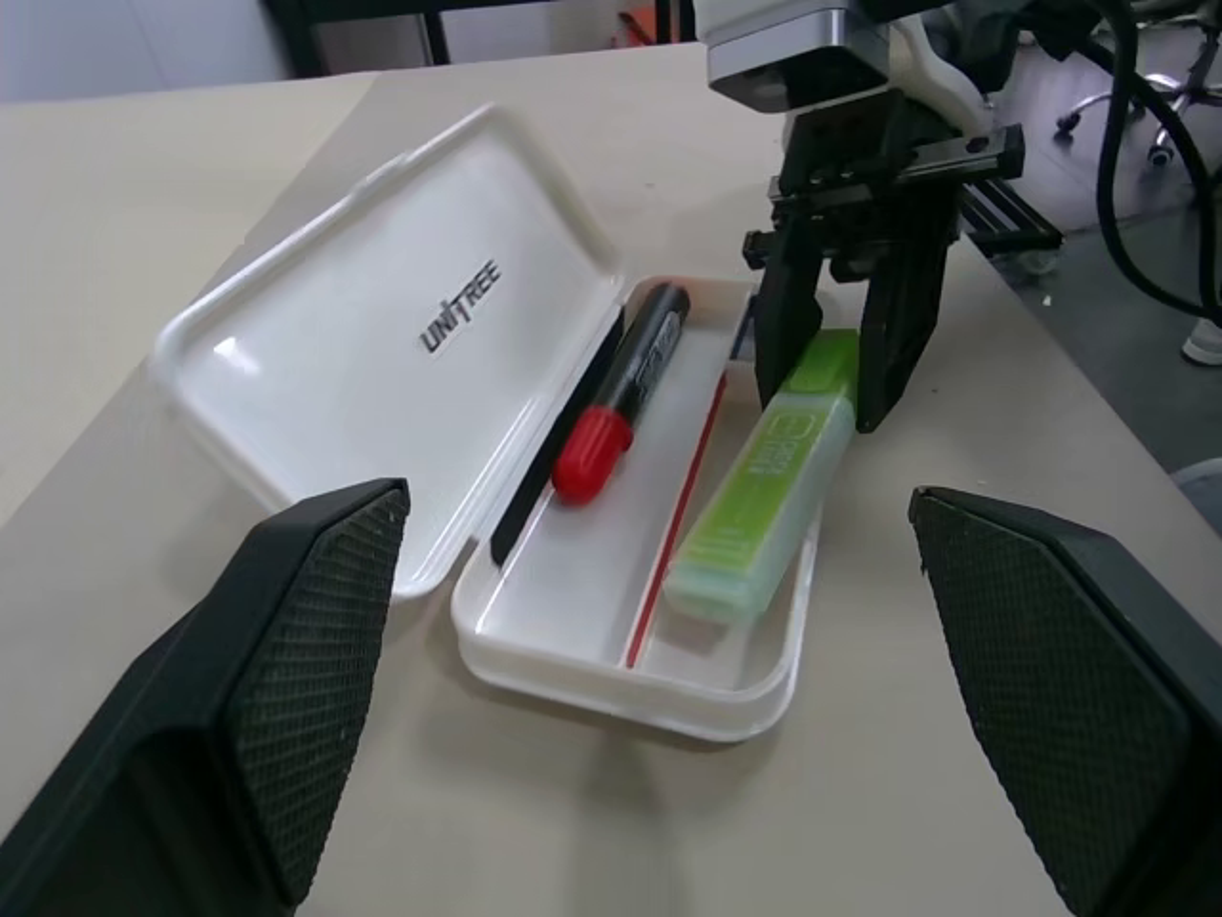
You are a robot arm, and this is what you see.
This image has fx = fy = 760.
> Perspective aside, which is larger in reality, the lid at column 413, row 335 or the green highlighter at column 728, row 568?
the lid
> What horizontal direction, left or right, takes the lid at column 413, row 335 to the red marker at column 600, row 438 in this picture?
right
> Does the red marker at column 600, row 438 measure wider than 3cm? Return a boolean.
false
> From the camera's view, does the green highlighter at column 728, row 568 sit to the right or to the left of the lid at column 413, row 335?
right
